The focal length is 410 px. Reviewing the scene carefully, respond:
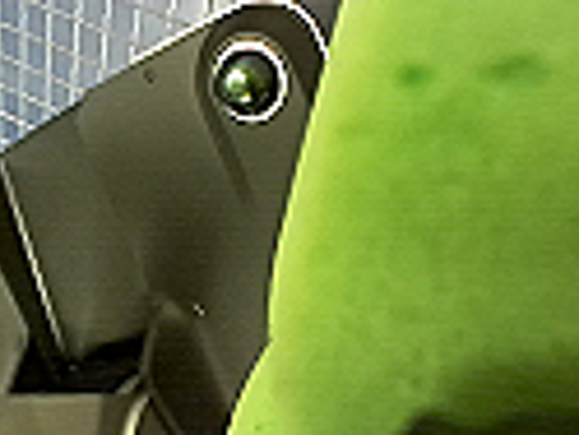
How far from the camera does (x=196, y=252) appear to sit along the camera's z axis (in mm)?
328

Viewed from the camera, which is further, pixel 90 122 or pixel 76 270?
pixel 76 270

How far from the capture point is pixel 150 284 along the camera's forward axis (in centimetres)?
36.0

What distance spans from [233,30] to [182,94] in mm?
63

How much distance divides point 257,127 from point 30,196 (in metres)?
0.319

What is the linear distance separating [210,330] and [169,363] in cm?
4.4

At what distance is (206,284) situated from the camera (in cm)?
33.5

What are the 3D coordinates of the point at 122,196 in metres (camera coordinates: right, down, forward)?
(-0.139, -0.017, 0.342)

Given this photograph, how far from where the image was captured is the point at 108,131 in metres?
0.328

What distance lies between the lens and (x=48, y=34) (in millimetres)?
650

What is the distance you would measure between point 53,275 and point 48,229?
0.053 meters

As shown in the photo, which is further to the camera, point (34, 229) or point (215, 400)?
point (34, 229)

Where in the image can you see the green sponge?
(502, 210)

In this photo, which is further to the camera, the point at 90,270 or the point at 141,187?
the point at 90,270

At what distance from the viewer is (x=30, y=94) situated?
27.97 inches

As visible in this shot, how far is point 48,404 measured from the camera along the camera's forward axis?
0.968 feet

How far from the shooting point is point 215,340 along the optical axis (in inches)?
13.75

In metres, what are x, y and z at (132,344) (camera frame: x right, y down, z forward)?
(-0.166, 0.134, 0.428)
